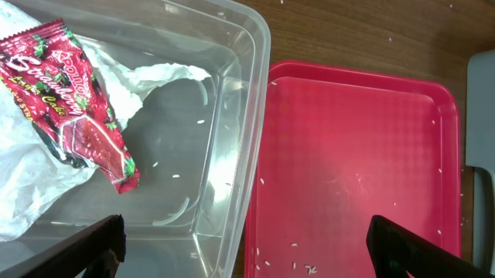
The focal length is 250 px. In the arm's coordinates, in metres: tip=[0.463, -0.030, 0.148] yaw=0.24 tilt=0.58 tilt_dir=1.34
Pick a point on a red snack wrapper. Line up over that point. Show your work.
Red snack wrapper: at (47, 76)
Going straight down, the gripper lands at: (200, 183)
Offset right in the picture ~ -0.115 m
Offset up in the picture ~ 0.084 m
Picture right, in the arm's axes = (cos(yaw), sin(yaw)) = (cos(0.24), sin(0.24)) = (0.971, 0.238)
Picture up, in the arm's axes = (-sin(yaw), cos(yaw)) = (-0.238, 0.971)
Move = offset right * picture right + offset up * picture up = -0.115 * (0.971, 0.238) + 0.084 * (-0.238, 0.971) = (-0.132, 0.054) m
Goal = tip + move = (0.463, -0.030) + (-0.132, 0.054) = (0.331, 0.024) m
Length of the move = sqrt((-0.132)**2 + 0.054**2) = 0.143 m
Lined up before moving (within 0.02 m)? 0.143 >= 0.02, so no
